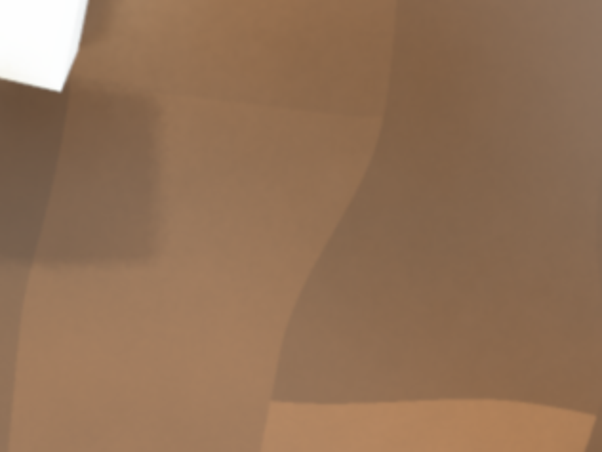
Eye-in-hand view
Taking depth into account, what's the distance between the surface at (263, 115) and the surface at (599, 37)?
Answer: about 43 mm
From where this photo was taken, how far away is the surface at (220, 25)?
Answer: about 156 mm
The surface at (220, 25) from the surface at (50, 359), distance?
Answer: about 53 mm
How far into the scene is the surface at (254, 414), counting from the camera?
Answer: about 178 mm
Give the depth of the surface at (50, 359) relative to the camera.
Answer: about 173 mm
